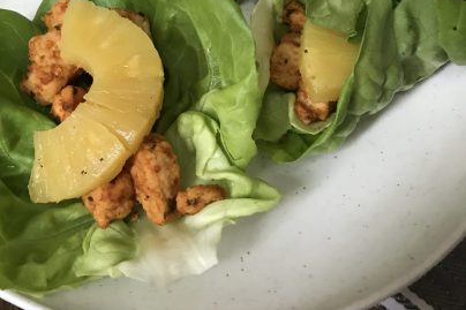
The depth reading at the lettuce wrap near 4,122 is 502 mm.
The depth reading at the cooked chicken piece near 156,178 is 476 mm.
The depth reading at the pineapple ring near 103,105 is 484 mm.
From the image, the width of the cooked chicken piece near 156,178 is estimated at 19 mm.
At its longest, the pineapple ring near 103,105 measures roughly 81 mm.
